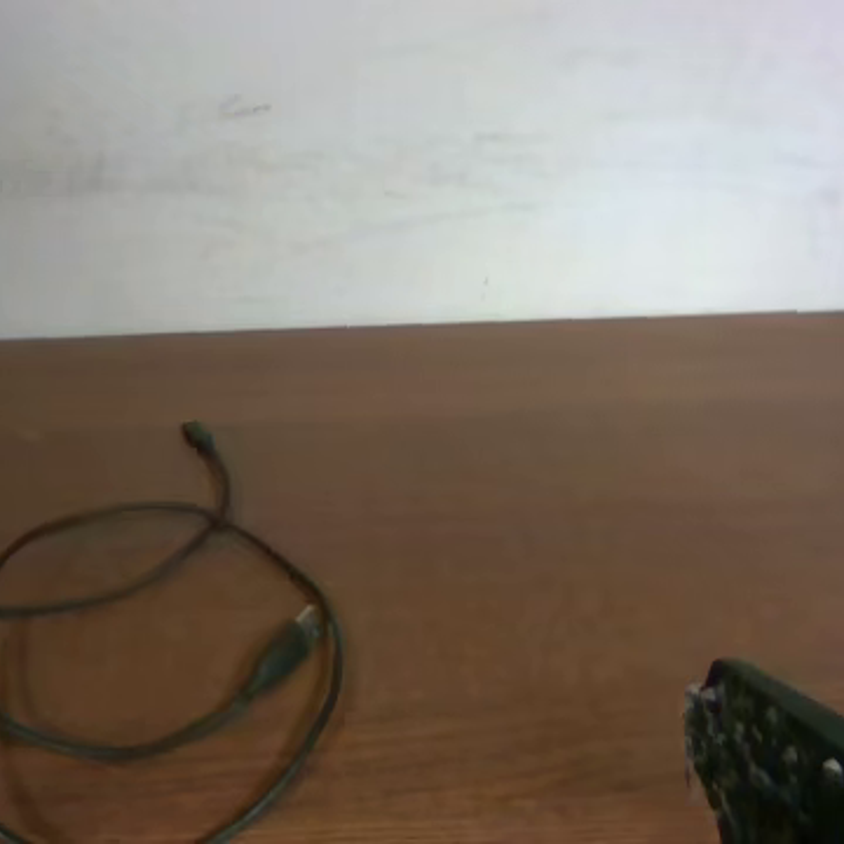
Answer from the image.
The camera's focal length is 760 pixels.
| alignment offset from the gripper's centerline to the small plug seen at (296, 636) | 2.2 centimeters left and 15.7 centimeters down |
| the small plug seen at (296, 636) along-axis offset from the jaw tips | 18.6 centimeters |
